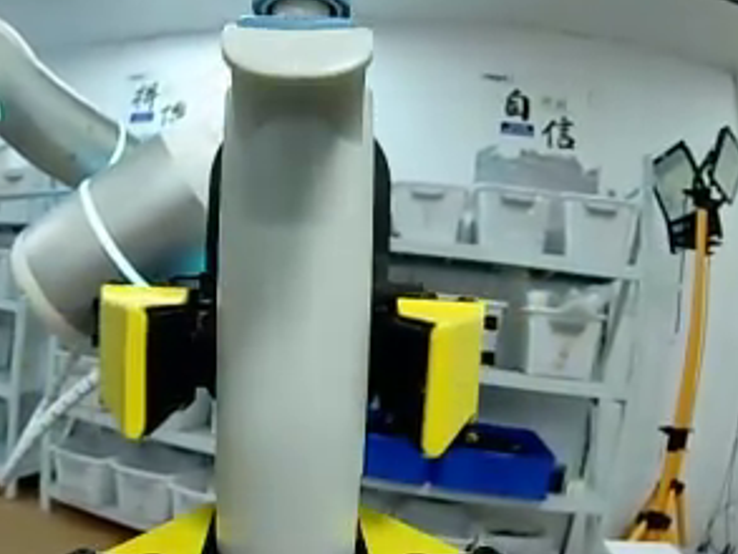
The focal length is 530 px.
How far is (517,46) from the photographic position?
8.046 ft

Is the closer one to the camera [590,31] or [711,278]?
[711,278]

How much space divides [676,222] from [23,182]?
293.1 cm

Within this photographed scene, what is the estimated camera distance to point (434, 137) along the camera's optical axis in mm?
2446

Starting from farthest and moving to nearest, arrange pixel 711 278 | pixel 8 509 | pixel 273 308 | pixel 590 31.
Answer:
pixel 590 31
pixel 711 278
pixel 8 509
pixel 273 308

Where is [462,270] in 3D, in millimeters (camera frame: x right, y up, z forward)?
(395, 30, 2232)

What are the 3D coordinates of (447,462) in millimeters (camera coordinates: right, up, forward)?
(274, -609, 1691)

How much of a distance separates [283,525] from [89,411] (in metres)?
2.264

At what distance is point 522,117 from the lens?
240.4 centimetres

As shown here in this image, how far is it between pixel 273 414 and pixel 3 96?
1.723 feet

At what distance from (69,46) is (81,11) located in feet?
1.636

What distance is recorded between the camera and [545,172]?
235.5 centimetres

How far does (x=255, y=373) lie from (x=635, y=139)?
8.860 ft

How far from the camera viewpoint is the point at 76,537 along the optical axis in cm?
176.1

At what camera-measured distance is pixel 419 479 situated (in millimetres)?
1715

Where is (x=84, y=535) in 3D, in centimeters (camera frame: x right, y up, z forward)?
(-116.8, -108.3, 180.3)

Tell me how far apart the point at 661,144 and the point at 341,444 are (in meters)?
2.745

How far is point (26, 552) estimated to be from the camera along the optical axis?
1505mm

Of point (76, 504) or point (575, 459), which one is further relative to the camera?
point (575, 459)

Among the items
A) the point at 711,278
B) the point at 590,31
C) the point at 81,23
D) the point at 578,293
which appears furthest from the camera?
the point at 81,23

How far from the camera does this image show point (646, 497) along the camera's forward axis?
2073 mm

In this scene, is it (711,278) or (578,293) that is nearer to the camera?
(578,293)

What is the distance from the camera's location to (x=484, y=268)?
2.219 meters
